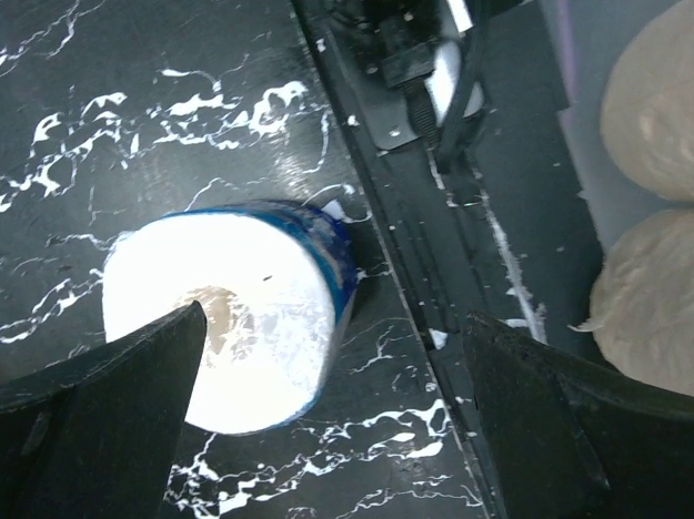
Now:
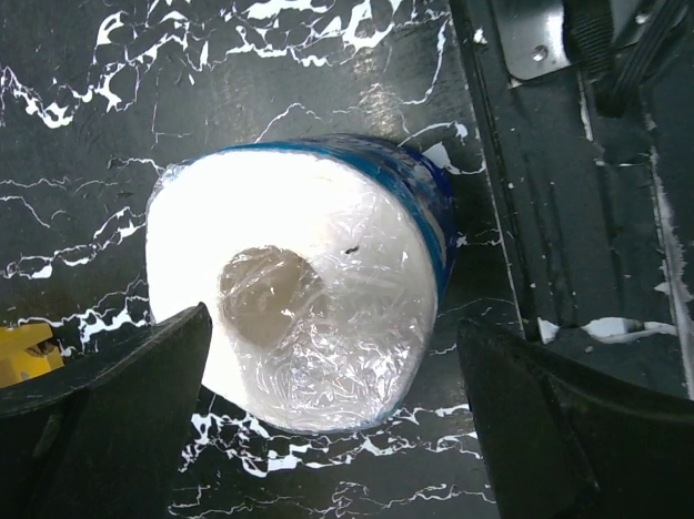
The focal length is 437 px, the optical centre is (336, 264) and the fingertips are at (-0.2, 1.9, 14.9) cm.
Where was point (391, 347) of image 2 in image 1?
[305, 348]
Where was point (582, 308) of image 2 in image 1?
[460, 316]
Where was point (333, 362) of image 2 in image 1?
[264, 366]
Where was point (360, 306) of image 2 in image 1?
[278, 319]
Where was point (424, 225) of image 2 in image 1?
[318, 256]
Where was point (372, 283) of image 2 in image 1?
[285, 301]
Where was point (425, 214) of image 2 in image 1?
[320, 249]
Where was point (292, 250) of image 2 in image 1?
[221, 286]
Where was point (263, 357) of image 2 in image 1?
[210, 370]
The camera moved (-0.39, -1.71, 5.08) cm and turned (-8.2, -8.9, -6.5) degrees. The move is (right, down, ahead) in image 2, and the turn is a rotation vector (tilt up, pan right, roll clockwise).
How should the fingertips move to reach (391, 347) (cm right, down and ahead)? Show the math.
Match in image 1: (305, 348)
Lens distortion: small
Without the rotation = (305, 348) rotated by (8.2, 8.9, 6.5) degrees = (367, 284)
Shift in y = 284 - 347 = -63 px
Pixels from centre = 284 - 264 = 20 px
Depth = (focal length × move down - pixels from centre × move ahead) / shift = (437 × (-1.71) - 20 × 5.08) / (-63) = (-747.27 - 101.6) / (-63) = -848.87 / (-63) = 13.5 cm
Right of the camera = (x - centre x) × depth / focal length = (391 - 336) × 13.5 / 437 = 1.7 cm
Down from the camera = (y - centre y) × depth / focal length = (347 - 264) × 13.5 / 437 = 2.6 cm
Offset = (right, down, depth) - fingertips = (1.7, 2.6, 13.5) - (-0.2, 1.9, 14.9) = (1.9, 0.7, -1.4) cm
Between the fingers? yes
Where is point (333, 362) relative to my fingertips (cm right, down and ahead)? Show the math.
Match in image 1: (264, 366)
Lens distortion: small
Without the rotation = (264, 366) rotated by (8.2, 8.9, 6.5) degrees = (326, 296)
Shift in y = 296 - 362 = -66 px
Pixels from centre = 296 - 264 = 32 px
Depth = (focal length × move down - pixels from centre × move ahead) / shift = (437 × (-1.71) - 32 × 5.08) / (-66) = (-747.27 - 162.56) / (-66) = -909.83 / (-66) = 13.8 cm
Right of the camera = (x - centre x) × depth / focal length = (333 - 336) × 13.8 / 437 = -0.1 cm
Down from the camera = (y - centre y) × depth / focal length = (362 - 264) × 13.8 / 437 = 3.1 cm
Offset = (right, down, depth) - fingertips = (-0.1, 3.1, 13.8) - (-0.2, 1.9, 14.9) = (0.1, 1.2, -1.1) cm
Between the fingers? yes
